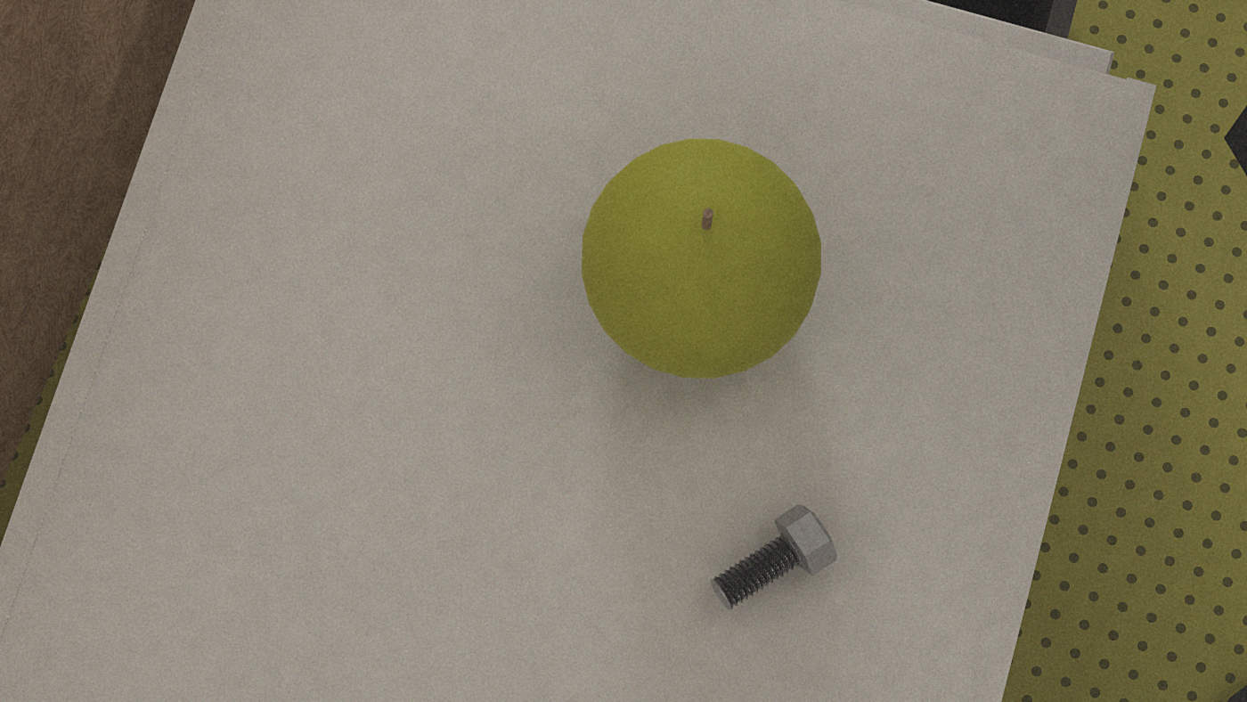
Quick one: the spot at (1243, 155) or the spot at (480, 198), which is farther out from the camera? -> the spot at (1243, 155)
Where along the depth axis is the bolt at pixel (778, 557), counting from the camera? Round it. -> 69cm
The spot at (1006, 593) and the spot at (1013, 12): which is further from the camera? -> the spot at (1013, 12)
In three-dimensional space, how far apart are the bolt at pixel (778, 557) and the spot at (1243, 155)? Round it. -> 29cm
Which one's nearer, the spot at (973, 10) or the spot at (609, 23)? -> the spot at (609, 23)
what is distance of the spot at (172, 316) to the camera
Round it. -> 72cm
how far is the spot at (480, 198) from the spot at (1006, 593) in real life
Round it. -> 18cm
